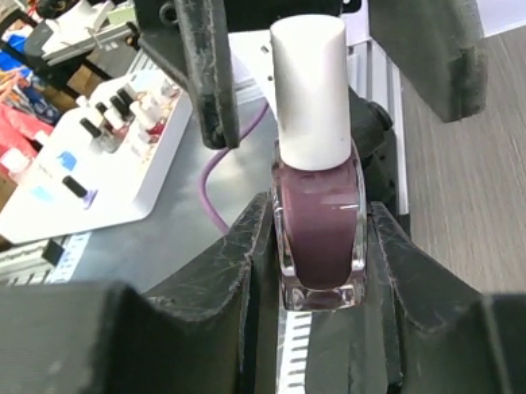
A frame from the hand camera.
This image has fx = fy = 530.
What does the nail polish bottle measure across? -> Close to 0.8 inches.
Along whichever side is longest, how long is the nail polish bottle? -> Estimated 2.6 inches.
